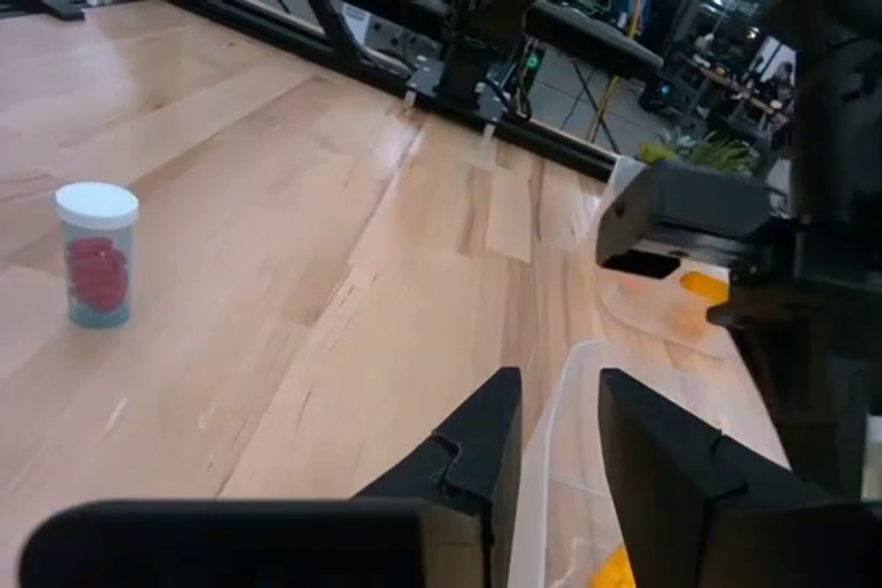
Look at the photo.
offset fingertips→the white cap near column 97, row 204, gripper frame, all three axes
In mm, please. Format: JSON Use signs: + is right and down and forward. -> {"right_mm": -180, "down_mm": -16, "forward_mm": 115}
